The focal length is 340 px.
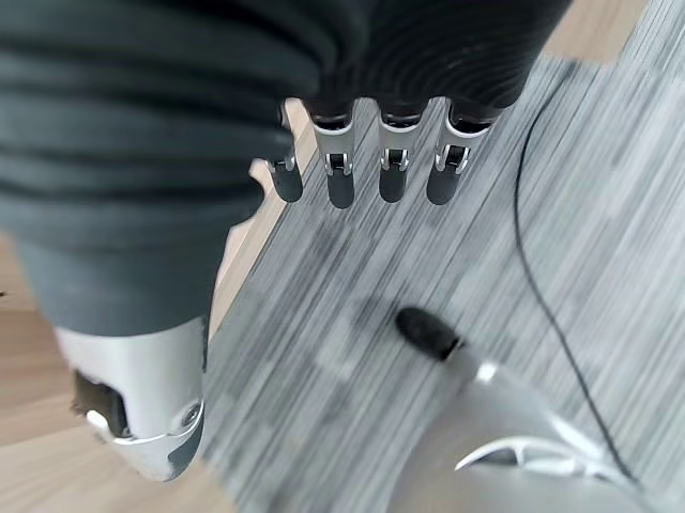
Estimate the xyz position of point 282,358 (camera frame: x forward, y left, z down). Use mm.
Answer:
(656, 84, 169)

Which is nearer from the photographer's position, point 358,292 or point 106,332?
point 106,332

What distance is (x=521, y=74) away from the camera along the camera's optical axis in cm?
8.2

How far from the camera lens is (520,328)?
56.1cm

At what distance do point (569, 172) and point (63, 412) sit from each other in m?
0.872

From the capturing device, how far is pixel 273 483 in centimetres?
62.8

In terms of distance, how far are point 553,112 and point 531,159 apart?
0.091 m

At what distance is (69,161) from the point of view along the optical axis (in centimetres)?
4.9

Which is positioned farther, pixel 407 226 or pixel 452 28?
pixel 407 226

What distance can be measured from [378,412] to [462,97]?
0.593 metres

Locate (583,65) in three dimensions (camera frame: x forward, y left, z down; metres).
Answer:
(0.585, -0.448, -0.356)

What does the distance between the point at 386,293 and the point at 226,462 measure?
1.468 feet

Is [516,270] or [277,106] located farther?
[516,270]

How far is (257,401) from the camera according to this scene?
657 mm

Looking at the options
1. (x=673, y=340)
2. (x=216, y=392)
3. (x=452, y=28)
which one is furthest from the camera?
(x=216, y=392)

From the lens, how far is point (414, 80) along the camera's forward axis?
0.242 ft

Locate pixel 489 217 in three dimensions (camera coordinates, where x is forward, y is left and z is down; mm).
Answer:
(593, -287, -94)

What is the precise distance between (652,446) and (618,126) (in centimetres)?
50.7

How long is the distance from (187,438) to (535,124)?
71.1 cm

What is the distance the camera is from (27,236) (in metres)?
0.055

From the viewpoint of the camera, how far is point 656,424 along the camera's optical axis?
0.500m

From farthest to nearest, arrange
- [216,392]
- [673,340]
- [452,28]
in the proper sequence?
[216,392], [673,340], [452,28]

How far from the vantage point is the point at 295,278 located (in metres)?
0.670
